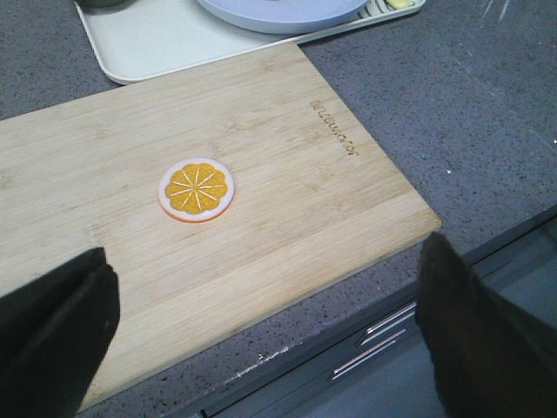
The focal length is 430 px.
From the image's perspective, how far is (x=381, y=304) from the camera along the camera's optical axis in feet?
1.037

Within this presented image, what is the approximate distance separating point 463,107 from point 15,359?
1.389 feet

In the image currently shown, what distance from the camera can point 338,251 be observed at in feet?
1.007

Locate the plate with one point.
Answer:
[278,13]

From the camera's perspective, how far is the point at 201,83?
39.4cm

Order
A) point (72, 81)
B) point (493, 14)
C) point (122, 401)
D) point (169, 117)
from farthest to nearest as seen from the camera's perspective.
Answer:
point (493, 14) → point (72, 81) → point (169, 117) → point (122, 401)

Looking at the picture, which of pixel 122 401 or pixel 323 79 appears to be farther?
pixel 323 79

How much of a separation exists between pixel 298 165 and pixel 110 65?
0.215 m

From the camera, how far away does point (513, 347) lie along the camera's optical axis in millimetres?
71

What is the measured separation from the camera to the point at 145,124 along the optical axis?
1.184 feet

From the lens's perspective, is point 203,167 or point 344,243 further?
point 203,167

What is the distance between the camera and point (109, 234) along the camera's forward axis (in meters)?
0.300

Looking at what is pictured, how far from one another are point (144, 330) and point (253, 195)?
0.400ft

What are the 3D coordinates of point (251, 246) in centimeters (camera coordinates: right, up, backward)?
(-2.0, -4.1, -30.4)

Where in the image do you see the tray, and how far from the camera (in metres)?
(157,44), 0.440 metres

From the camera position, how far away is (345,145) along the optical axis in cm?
36.2

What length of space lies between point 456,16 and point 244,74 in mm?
277

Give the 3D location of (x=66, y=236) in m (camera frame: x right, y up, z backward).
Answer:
(-0.147, -0.032, -0.297)

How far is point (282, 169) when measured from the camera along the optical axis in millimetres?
345
